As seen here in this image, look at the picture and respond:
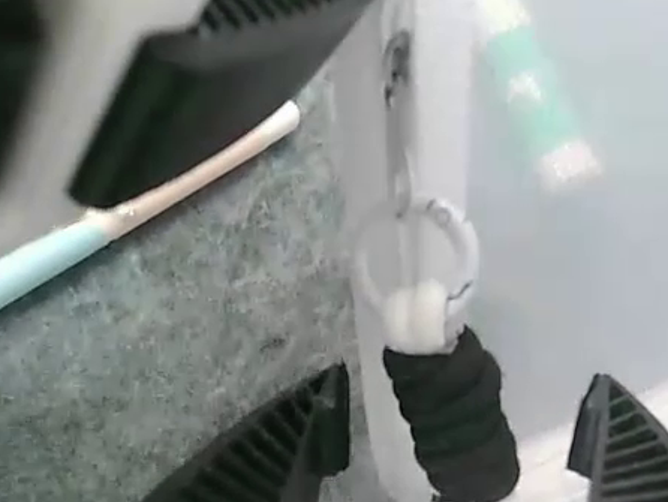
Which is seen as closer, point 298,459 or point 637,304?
point 298,459

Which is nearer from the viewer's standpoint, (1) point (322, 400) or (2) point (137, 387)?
(1) point (322, 400)

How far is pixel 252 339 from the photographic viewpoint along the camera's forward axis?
0.691ft

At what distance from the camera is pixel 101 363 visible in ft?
0.67

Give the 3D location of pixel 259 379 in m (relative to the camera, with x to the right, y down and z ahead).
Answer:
(-0.022, 0.039, 0.206)

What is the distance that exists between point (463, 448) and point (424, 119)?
0.06 metres

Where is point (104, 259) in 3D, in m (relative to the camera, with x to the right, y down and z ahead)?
(-0.070, 0.003, 0.216)

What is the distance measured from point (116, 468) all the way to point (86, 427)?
0.01m

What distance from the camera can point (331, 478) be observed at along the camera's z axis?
0.647 ft

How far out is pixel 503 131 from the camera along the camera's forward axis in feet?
0.77

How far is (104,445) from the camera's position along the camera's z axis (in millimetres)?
197

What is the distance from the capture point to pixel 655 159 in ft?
0.81

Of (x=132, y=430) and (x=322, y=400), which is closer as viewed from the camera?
(x=322, y=400)

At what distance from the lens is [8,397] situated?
20.0 cm

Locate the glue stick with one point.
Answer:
(529, 84)

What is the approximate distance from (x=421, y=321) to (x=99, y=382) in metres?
0.12

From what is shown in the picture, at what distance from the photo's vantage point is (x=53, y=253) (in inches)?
8.21

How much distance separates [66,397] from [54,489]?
2.5 cm
